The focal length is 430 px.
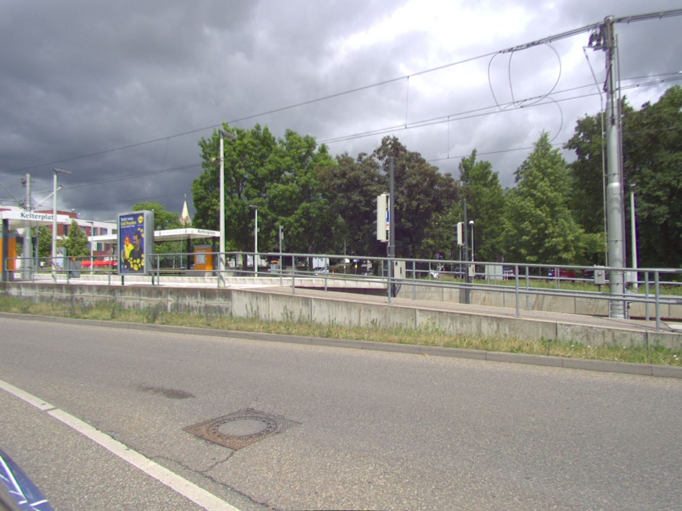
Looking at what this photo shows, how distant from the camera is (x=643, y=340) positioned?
6189mm

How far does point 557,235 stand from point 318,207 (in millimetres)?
16087

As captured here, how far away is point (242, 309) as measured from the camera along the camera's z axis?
404 inches

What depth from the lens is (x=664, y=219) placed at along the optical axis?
2348 cm

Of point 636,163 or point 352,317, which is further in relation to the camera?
point 636,163

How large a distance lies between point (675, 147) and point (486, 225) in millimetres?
12098

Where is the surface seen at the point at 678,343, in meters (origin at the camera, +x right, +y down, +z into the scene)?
(4.75, 1.21, 5.98)

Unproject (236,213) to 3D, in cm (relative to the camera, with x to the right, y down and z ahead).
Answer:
(-824, -325, 3345)

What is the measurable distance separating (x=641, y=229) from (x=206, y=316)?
25628 millimetres

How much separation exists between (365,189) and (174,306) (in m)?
16.5

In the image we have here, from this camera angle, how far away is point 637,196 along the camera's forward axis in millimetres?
24643

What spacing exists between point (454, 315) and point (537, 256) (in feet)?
60.1

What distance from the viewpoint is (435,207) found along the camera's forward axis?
1083 inches

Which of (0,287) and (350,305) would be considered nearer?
(350,305)

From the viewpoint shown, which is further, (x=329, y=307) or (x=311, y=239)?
(x=311, y=239)

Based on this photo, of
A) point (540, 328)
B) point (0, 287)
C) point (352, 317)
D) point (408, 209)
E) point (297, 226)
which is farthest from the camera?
point (297, 226)

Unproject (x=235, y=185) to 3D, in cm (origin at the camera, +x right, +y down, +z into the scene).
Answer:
(-1027, -667, 4157)

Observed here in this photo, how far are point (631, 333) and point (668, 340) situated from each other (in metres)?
0.45

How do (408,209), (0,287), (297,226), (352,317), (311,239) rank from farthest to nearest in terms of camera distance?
(311,239) → (297,226) → (408,209) → (0,287) → (352,317)

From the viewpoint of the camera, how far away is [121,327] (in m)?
9.90

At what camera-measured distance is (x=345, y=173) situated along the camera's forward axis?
26592 mm

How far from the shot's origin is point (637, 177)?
82.9ft

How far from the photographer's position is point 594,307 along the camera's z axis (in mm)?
14807
